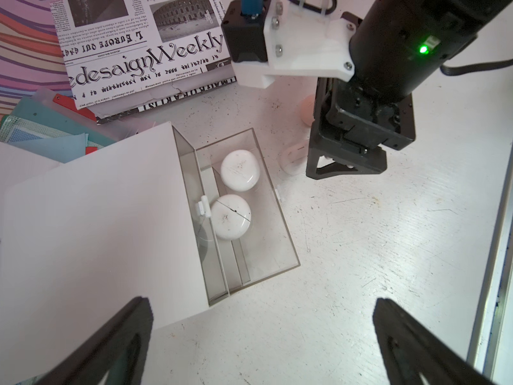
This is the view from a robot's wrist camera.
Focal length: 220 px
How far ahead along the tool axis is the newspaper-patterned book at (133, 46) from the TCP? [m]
0.324 m
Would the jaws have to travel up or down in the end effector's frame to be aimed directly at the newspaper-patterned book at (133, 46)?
up
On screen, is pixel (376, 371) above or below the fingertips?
below
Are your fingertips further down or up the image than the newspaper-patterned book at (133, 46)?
down
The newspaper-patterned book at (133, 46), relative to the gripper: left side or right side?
left
